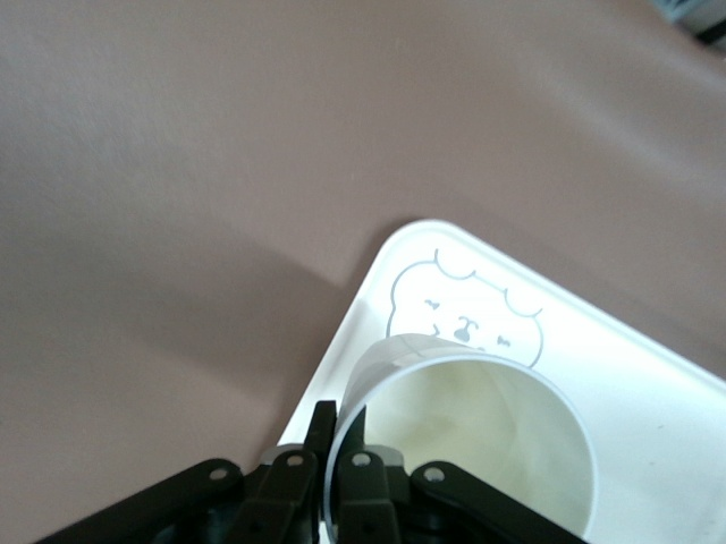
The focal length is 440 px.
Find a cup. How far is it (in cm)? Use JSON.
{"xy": [439, 399], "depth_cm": 20.6}
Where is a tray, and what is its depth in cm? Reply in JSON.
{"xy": [651, 408], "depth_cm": 27.9}
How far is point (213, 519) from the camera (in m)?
0.107
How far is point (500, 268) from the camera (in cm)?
25.8
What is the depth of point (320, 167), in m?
0.247
